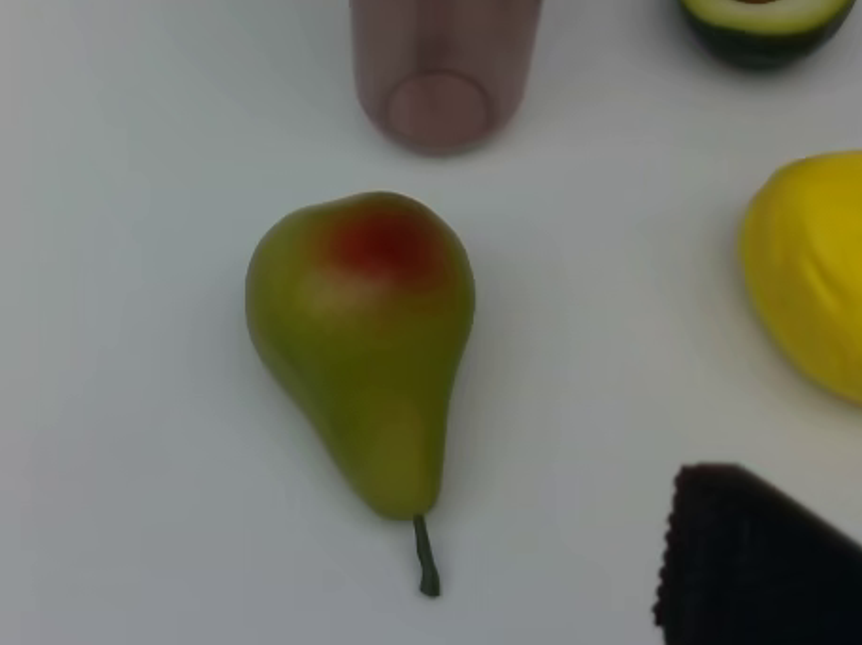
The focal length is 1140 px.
left or right the smooth pear near (363,342) - right
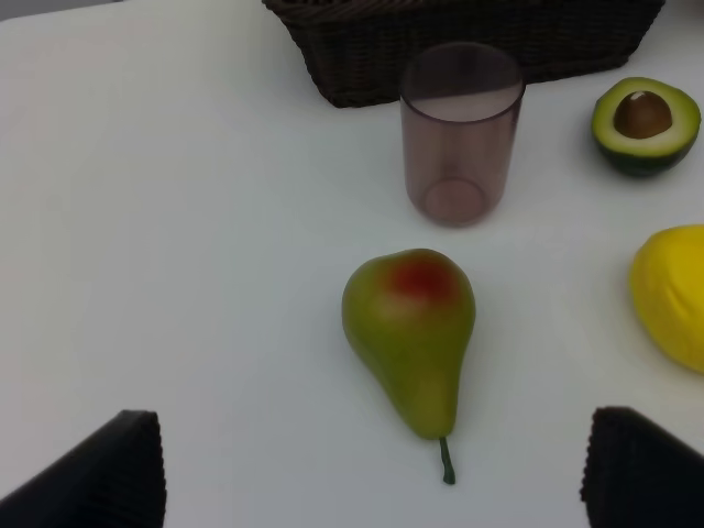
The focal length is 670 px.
left or right the pear near (408,336) - right
